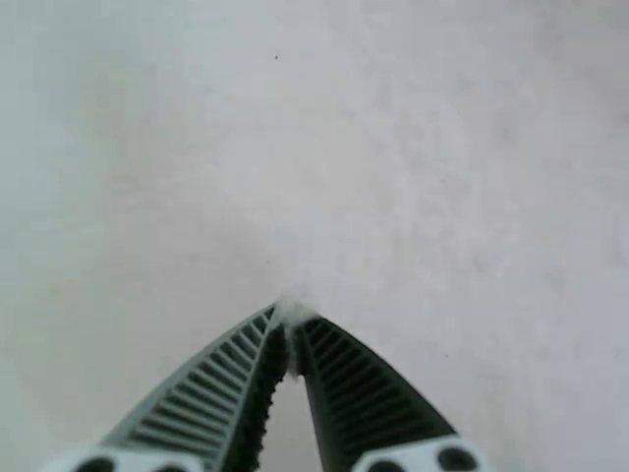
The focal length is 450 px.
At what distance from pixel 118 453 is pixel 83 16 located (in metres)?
0.129

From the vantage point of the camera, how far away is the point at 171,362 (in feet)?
0.546

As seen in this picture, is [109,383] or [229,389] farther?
[109,383]

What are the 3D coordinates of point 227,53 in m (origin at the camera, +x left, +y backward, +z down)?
(0.023, -0.135, -0.054)

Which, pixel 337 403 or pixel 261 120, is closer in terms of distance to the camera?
pixel 337 403

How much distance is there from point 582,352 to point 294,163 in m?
0.103

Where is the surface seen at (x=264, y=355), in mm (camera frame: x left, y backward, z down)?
(10, -108, 30)

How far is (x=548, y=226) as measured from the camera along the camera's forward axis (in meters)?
0.126

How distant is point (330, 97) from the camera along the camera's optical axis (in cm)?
13.1

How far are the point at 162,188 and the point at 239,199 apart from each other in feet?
0.088

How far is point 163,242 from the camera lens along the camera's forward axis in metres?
0.154

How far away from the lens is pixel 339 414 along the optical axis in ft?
0.304

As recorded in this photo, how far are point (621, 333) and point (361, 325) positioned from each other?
0.075m

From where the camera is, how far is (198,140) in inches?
5.63

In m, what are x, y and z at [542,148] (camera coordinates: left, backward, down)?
(-0.064, -0.121, -0.022)

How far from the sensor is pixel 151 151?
0.147 m

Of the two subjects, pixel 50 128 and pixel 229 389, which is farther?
pixel 50 128

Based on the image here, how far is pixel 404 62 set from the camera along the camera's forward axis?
0.123m

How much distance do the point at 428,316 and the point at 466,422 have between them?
0.039 metres

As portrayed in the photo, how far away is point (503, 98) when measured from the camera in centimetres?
12.0

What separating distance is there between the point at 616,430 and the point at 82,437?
0.198m
